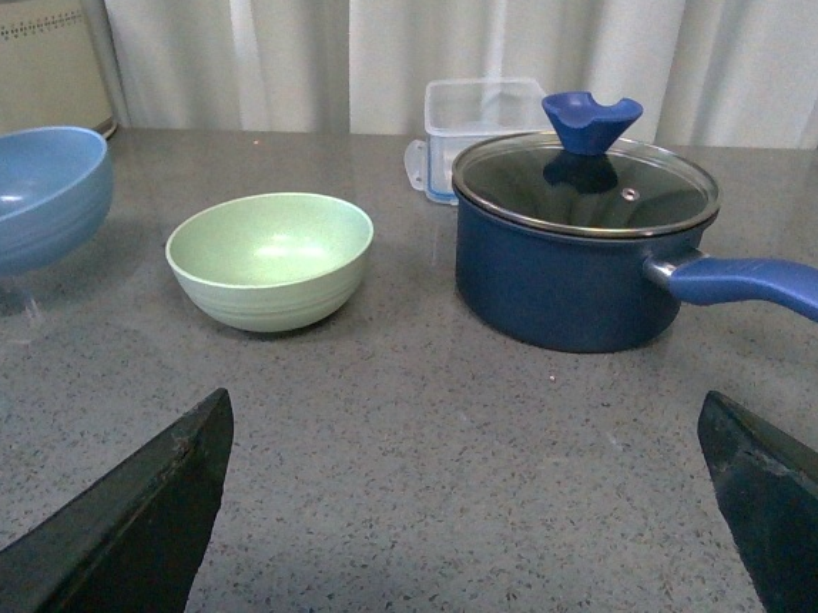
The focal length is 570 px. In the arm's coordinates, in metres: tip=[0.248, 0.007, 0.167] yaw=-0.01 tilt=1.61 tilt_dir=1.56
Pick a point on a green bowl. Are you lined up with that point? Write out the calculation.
Green bowl: at (267, 263)
Where the gripper would land, going straight down: below the picture
Gap right in the picture ≈ -0.117 m
Gap up in the picture ≈ 0.302 m
Picture right, in the arm's axes = (cos(yaw), sin(yaw)) = (cos(-0.01), sin(-0.01)) = (1.000, -0.010)
Picture up, in the arm's axes = (-sin(yaw), cos(yaw)) = (0.010, 1.000)
Move = gap right * picture right + gap up * picture up = -0.117 * (1.000, -0.010) + 0.302 * (0.010, 1.000) = (-0.114, 0.303) m
Target = tip + move = (0.248, 0.007) + (-0.114, 0.303) = (0.134, 0.310) m
Distance to move = sqrt((-0.114)^2 + 0.303^2) = 0.324 m
Lined up (within 0.02 m)? 0.324 >= 0.02, so no
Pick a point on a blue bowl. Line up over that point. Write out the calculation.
Blue bowl: at (6, 224)
Where the gripper would land, going straight down: below the picture
Gap right in the picture ≈ -0.248 m
Gap up in the picture ≈ 0.232 m
Picture right, in the arm's axes = (cos(yaw), sin(yaw)) = (cos(-0.01), sin(-0.01)) = (1.000, -0.010)
Picture up, in the arm's axes = (-sin(yaw), cos(yaw)) = (0.010, 1.000)
Move = gap right * picture right + gap up * picture up = -0.248 * (1.000, -0.010) + 0.232 * (0.010, 1.000) = (-0.246, 0.234) m
Target = tip + move = (0.248, 0.007) + (-0.246, 0.234) = (0.002, 0.241) m
Distance to move = sqrt((-0.246)^2 + 0.234^2) = 0.340 m
Lined up before moving (within 0.02 m)? 0.340 >= 0.02, so no
